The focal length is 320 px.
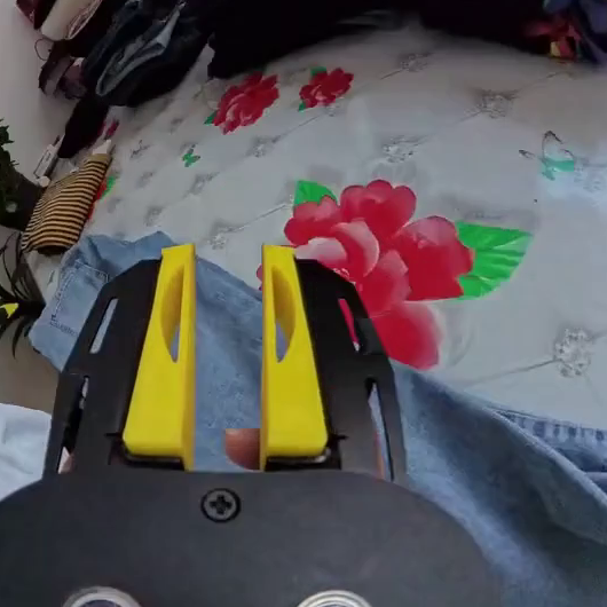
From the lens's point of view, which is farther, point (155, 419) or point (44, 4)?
point (44, 4)

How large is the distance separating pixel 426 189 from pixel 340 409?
250 mm

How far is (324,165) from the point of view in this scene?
1.074 ft

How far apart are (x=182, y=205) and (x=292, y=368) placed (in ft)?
1.388

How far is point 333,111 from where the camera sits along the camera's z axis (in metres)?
0.341

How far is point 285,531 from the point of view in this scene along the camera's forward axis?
4.7 centimetres

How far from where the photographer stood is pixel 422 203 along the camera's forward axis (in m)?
0.267

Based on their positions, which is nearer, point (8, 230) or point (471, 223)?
point (471, 223)

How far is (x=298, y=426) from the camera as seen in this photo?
2.68 inches

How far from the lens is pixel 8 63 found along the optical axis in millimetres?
665

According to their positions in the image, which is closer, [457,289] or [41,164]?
[457,289]

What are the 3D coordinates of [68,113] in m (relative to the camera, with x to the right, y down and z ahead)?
(-0.996, -0.831, 0.981)

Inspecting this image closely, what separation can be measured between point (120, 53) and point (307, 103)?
47.8 centimetres

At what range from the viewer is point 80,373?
6.4 cm

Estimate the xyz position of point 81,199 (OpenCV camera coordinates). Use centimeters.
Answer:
(-50.7, -23.5, 59.6)

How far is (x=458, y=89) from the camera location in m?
0.271

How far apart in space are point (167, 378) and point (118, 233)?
1.829 ft

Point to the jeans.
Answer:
[574, 497]
